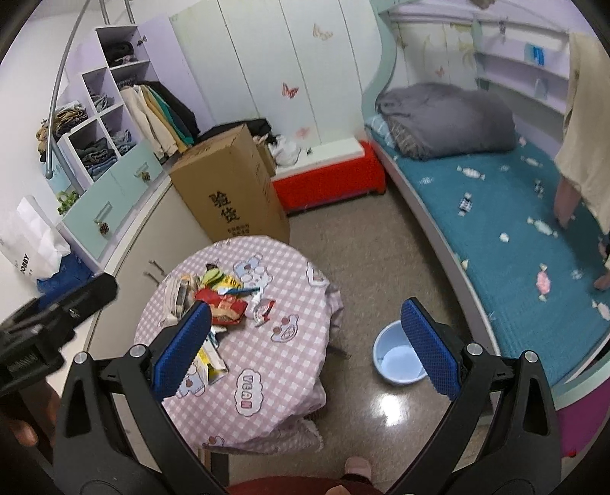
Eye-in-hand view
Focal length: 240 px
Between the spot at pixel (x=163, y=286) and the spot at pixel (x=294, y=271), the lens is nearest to the spot at pixel (x=294, y=271).
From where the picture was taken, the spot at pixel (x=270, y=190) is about 1474 mm away.
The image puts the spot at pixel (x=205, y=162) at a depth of 1066 mm.
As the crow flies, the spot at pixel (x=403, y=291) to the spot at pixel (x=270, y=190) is 998 mm.
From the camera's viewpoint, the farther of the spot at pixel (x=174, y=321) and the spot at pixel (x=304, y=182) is the spot at pixel (x=304, y=182).
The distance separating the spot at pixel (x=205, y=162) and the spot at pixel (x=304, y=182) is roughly 722 mm.
